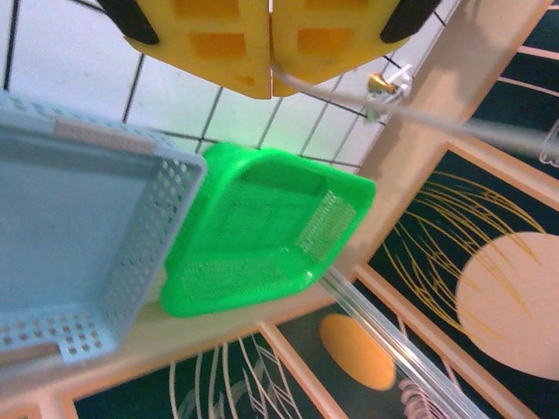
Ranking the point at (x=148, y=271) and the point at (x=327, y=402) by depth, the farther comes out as the point at (x=327, y=402).
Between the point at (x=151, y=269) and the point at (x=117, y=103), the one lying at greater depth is the point at (x=151, y=269).
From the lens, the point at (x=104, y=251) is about 17.2 inches away.
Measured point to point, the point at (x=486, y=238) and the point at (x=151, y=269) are 23.5 inches apart.
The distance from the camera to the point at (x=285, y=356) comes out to 23.8 inches.
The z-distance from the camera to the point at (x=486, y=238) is 25.6 inches.
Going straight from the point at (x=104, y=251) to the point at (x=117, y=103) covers 7.7 inches.
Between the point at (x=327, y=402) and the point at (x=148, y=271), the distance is 14.6 inches.
